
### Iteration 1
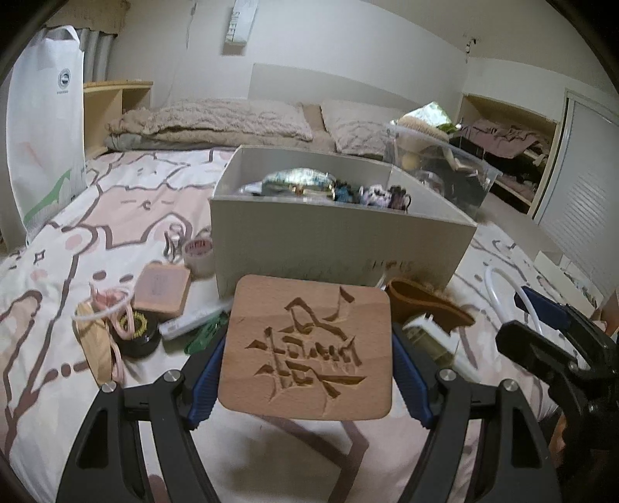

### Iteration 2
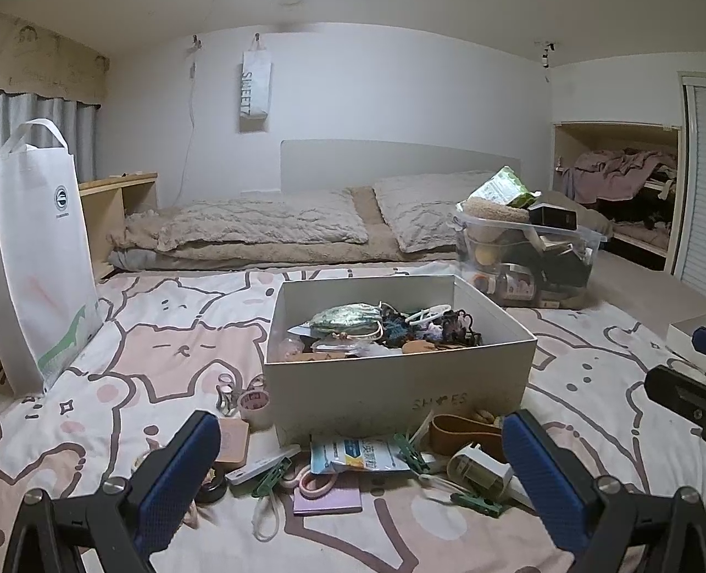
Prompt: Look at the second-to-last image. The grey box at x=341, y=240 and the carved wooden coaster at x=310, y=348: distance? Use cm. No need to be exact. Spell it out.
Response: fourteen centimetres

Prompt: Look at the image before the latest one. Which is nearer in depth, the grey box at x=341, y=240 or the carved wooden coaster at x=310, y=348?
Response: the carved wooden coaster

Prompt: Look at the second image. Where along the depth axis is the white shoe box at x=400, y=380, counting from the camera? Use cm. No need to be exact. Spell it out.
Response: thirty-three centimetres

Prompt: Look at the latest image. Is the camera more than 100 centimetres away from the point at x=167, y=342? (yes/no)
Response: no

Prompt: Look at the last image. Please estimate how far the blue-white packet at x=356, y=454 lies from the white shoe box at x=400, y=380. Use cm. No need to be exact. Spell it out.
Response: nine centimetres

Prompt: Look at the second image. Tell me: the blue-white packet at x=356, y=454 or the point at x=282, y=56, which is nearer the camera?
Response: the blue-white packet at x=356, y=454

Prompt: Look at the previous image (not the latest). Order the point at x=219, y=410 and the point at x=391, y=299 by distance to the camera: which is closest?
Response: the point at x=219, y=410

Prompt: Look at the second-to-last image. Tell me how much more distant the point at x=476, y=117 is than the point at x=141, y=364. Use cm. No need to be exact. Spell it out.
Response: one hundred three centimetres

